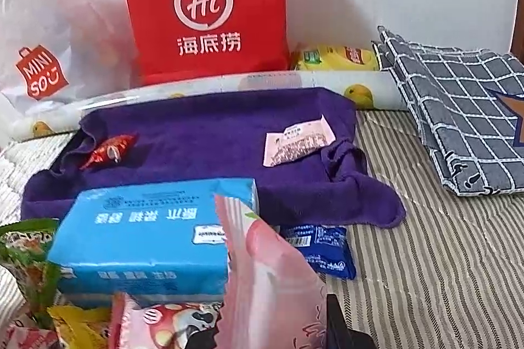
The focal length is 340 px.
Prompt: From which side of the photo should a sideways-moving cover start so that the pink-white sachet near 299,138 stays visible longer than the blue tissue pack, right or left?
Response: Left.

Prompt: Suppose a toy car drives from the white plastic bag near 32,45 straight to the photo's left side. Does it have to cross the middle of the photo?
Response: No.

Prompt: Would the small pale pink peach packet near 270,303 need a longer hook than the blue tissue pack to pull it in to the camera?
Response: No.

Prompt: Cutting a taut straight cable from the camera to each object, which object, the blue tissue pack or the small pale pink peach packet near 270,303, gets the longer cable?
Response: The blue tissue pack.

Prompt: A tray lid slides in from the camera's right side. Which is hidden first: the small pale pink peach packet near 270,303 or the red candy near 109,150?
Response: The small pale pink peach packet.

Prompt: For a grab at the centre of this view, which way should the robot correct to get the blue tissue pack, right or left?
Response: Left.

